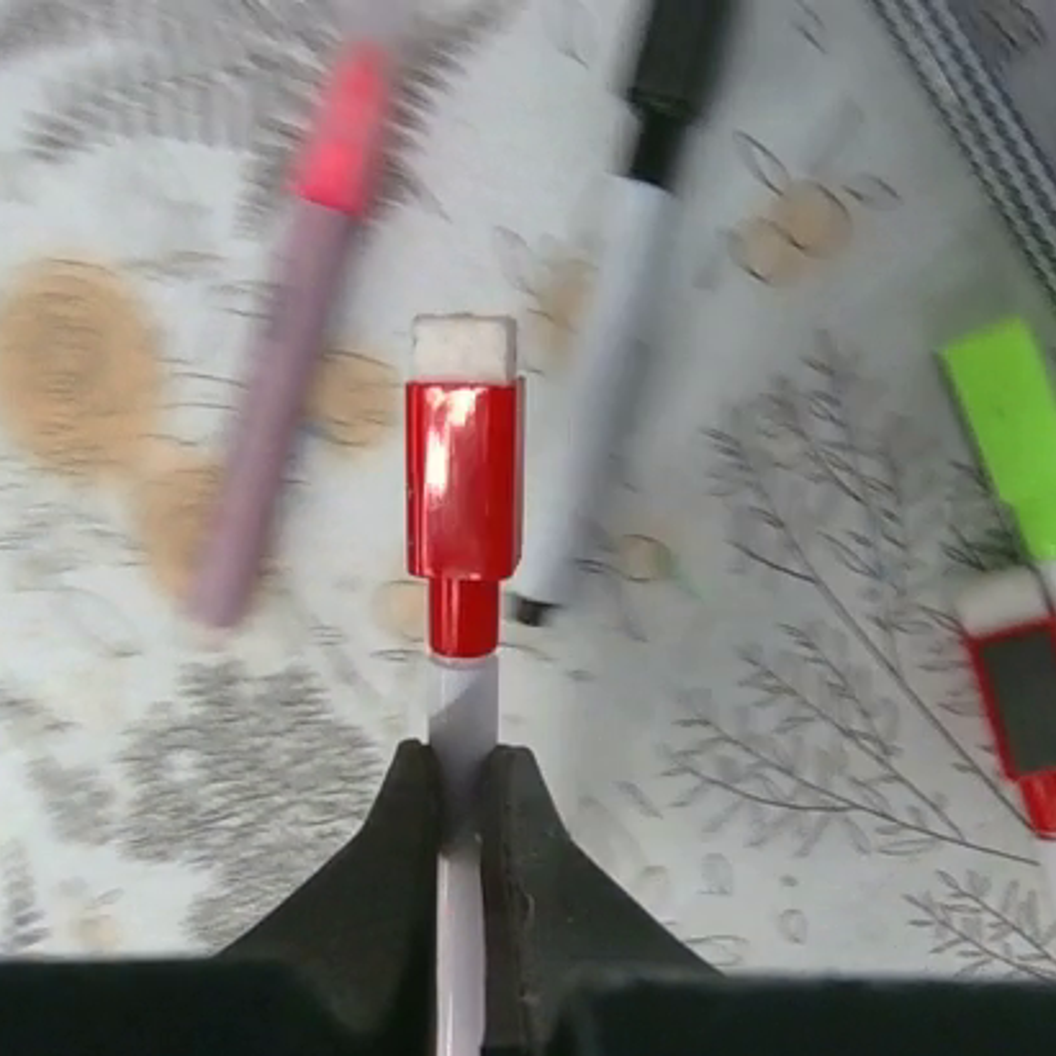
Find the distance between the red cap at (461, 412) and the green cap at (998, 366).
8.0 cm
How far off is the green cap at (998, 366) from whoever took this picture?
15.4 cm
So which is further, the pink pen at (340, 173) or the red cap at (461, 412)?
The pink pen
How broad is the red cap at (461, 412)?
1.3 cm
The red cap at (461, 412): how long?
3.2 cm
